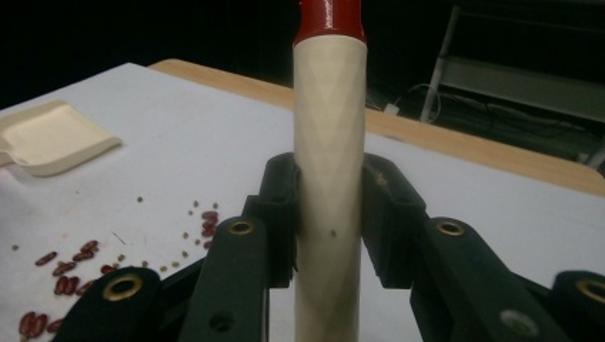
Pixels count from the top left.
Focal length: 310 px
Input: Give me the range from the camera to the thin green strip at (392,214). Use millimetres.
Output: Thin green strip not found.
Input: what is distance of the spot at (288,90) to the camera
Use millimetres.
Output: 566
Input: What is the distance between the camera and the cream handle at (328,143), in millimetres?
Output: 90
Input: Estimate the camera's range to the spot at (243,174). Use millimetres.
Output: 360
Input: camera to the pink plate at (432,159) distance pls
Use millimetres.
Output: Not in view.
